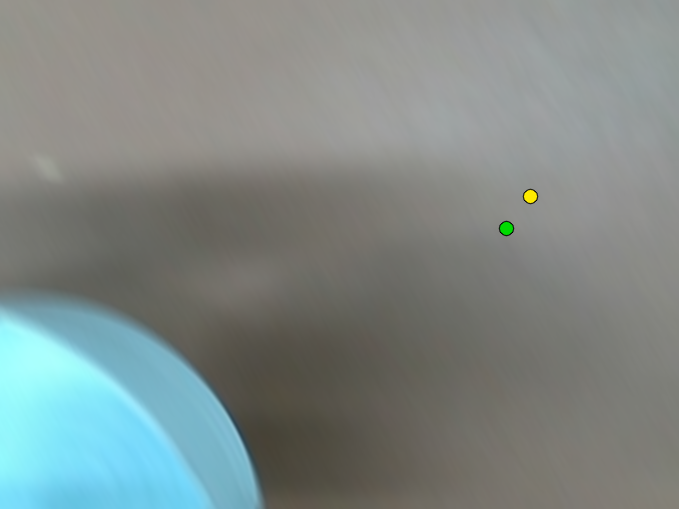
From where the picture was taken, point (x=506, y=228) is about 255 mm away.
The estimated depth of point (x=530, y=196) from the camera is 254 mm.
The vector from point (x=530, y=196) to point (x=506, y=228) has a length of 13 mm.
